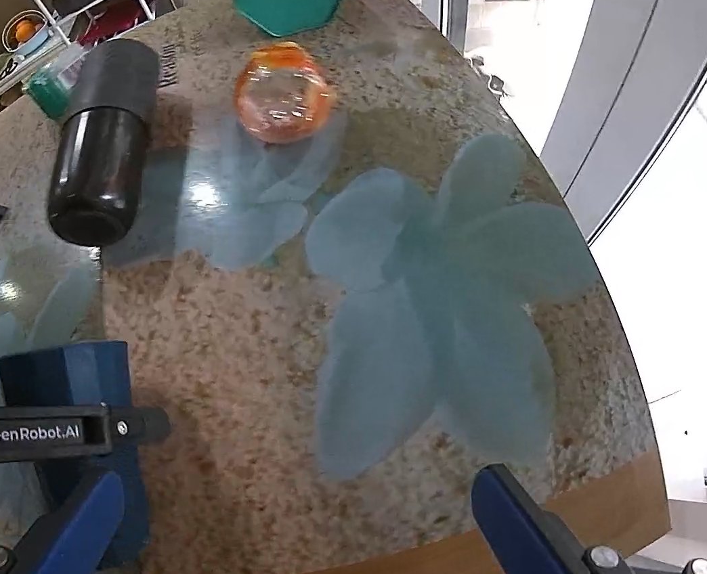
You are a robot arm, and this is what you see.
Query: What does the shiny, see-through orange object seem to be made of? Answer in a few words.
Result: Clear plastic or glass
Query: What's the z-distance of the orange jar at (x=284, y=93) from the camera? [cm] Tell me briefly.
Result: Close to 24.9 cm.
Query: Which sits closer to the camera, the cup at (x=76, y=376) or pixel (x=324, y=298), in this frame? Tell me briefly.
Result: I'd say the cup at (x=76, y=376).
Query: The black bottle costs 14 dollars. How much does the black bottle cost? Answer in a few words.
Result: 14 dollars
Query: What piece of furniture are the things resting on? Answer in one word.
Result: Table
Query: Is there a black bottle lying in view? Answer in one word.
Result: Yes
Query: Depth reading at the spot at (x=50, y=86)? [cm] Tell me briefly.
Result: It's about 30.7 cm away.
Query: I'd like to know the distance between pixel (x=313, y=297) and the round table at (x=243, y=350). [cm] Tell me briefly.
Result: It comes to 5.1 cm.
